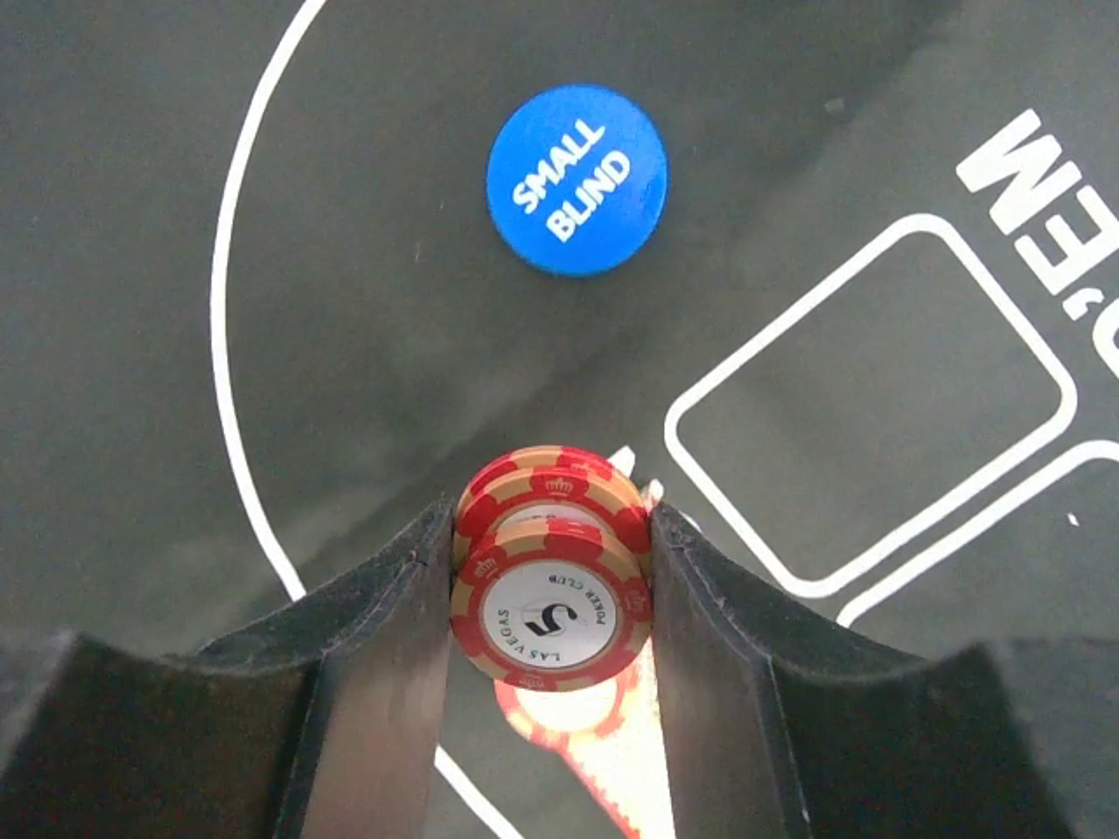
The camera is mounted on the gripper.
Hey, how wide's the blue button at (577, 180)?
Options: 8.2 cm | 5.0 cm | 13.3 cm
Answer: 5.0 cm
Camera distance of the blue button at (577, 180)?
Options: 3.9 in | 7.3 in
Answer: 7.3 in
